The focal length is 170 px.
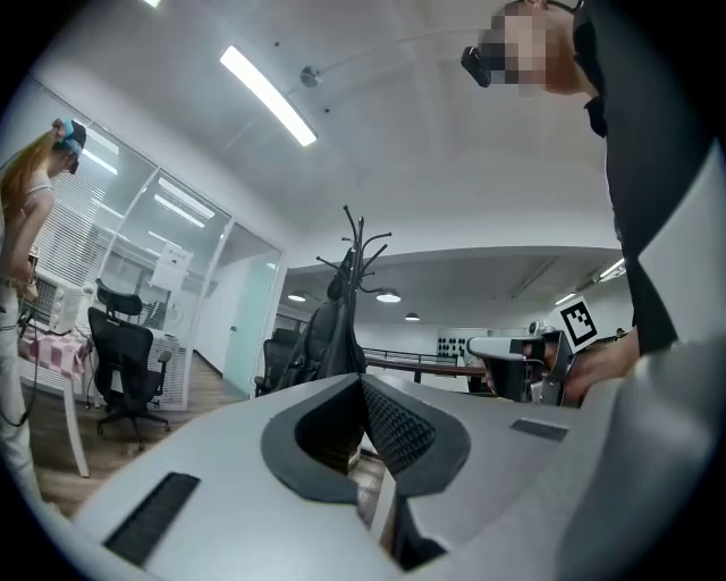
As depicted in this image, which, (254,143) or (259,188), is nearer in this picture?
(254,143)

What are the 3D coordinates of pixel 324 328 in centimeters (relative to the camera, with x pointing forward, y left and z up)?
(54.8, 11.7, -12.7)

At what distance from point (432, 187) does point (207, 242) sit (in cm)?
297.2

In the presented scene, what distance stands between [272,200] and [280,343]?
2.10m

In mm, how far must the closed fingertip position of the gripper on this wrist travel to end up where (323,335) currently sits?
453

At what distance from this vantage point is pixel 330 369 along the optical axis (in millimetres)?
457

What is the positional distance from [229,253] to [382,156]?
248.0cm

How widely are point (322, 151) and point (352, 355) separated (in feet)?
8.51

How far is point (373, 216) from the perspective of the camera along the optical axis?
7.677 feet

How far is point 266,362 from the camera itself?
1.68m

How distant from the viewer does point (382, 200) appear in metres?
2.38

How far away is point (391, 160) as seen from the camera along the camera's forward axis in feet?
6.92

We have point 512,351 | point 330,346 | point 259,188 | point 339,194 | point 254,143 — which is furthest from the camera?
point 339,194

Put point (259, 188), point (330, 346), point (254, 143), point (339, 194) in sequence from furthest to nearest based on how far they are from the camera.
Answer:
point (339, 194) → point (259, 188) → point (254, 143) → point (330, 346)

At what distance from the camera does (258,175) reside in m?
1.99

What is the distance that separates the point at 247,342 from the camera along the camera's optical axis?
223.3 centimetres

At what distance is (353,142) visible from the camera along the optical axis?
6.301 feet

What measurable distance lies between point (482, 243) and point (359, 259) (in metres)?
1.55

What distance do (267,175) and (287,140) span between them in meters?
0.63

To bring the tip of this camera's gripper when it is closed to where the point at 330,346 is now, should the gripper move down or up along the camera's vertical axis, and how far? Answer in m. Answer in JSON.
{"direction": "down", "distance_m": 0.120}

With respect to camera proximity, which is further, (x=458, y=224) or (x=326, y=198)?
(x=326, y=198)

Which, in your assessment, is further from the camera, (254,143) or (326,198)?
(326,198)

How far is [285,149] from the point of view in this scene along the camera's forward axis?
181.1 centimetres

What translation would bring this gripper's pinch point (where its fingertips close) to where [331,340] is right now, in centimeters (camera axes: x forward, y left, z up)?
(40.8, 9.8, -10.6)

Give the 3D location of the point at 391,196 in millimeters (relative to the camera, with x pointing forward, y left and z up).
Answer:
(2338, -463, 1386)

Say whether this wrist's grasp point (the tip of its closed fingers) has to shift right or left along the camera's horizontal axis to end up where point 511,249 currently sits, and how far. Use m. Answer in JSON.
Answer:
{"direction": "right", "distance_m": 1.562}

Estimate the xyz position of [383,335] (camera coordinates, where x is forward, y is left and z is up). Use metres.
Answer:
(7.239, -1.006, -1.966)
